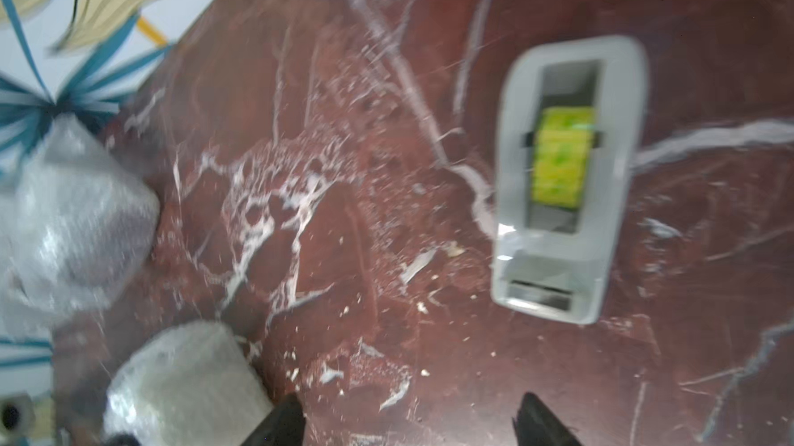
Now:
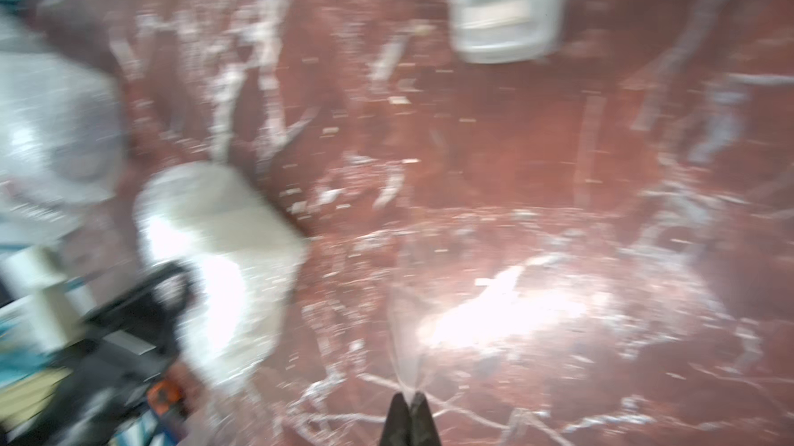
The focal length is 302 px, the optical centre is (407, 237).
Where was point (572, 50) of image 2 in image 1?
[615, 326]
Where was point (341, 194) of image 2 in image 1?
[343, 379]
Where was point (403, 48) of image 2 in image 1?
[432, 260]
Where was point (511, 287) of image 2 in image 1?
out of view
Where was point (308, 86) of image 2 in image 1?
[335, 262]
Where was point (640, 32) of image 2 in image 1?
[694, 335]
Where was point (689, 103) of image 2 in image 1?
[762, 433]
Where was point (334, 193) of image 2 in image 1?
[336, 375]
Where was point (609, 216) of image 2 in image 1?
out of view
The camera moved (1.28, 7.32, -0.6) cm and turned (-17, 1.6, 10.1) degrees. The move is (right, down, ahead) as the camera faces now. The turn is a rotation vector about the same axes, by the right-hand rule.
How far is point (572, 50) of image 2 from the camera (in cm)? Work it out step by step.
Match in image 1: (615, 326)
Lens distortion: small, but non-square pixels can throw off triangulation
Depth ≈ 16.7 cm
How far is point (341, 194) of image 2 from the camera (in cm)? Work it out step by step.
Match in image 1: (343, 379)
Lens distortion: small, but non-square pixels can throw off triangulation
Depth ≈ 26.3 cm
